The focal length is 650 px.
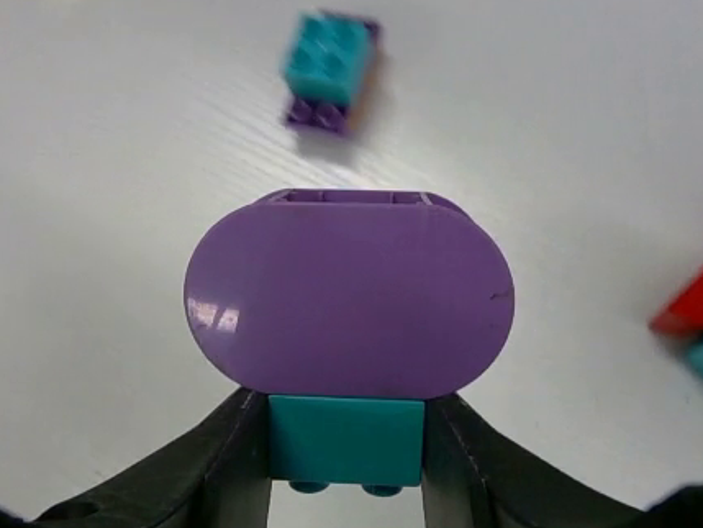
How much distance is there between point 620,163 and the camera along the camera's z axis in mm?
296

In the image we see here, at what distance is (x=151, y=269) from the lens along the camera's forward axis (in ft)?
1.047

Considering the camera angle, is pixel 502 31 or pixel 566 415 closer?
pixel 566 415

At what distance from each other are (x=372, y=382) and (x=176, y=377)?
0.661ft

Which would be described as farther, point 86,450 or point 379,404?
point 86,450

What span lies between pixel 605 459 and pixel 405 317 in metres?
0.186

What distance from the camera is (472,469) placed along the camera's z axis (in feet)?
0.288

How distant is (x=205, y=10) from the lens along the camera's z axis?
356mm

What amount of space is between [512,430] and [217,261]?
0.631 feet

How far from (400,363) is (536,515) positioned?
54mm

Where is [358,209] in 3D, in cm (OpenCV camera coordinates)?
(0.1, -1.0, 11.6)

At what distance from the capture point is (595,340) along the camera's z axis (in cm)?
27.6

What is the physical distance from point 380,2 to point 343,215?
0.256 meters

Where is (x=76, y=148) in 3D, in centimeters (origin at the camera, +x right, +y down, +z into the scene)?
(-14.7, -6.1, 34.6)

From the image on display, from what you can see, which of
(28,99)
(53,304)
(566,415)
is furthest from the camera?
(28,99)

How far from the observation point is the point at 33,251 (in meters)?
0.333

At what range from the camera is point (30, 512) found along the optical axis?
29.5cm

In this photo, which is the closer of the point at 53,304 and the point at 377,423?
the point at 377,423

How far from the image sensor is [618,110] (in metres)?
0.303

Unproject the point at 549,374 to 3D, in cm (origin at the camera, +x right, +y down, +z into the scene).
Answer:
(8.5, 4.8, 27.5)

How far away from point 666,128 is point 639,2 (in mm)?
67

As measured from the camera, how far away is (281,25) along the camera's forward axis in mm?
345

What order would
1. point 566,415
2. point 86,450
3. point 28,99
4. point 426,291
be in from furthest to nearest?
1. point 28,99
2. point 86,450
3. point 566,415
4. point 426,291
